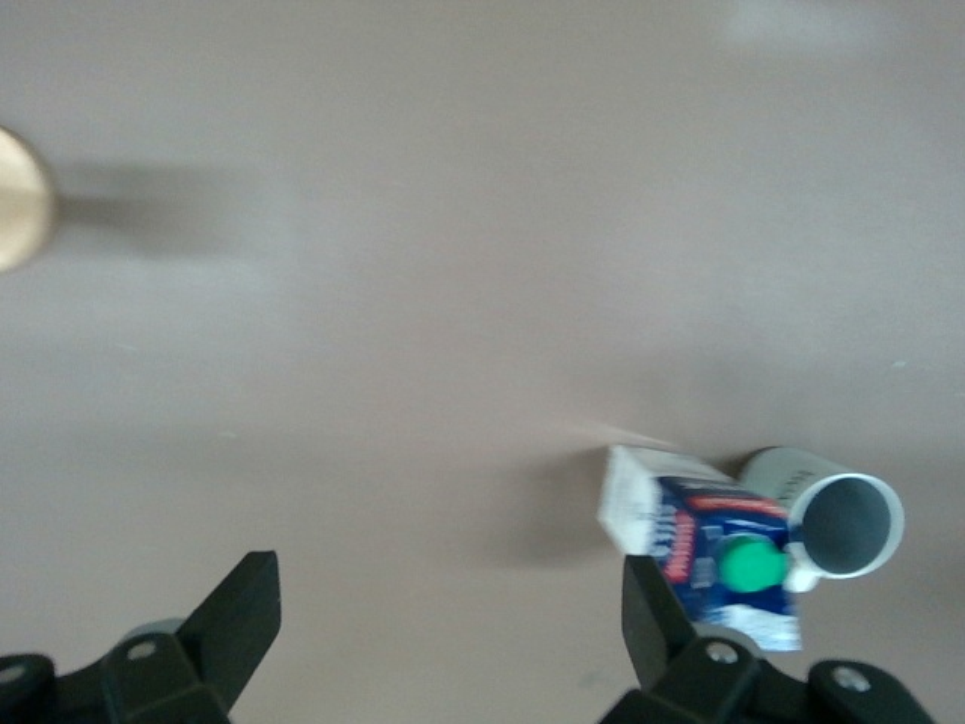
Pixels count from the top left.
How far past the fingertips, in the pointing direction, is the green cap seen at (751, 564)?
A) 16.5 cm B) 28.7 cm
A
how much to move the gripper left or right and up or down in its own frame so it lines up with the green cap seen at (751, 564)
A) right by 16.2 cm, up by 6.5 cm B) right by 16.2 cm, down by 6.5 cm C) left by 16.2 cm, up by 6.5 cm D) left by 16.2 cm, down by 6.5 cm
B
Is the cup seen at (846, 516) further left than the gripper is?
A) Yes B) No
B
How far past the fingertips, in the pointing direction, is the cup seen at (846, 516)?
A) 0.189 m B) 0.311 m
B
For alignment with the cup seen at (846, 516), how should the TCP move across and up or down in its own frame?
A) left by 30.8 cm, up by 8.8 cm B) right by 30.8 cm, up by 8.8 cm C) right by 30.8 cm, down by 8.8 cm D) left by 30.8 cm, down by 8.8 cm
C
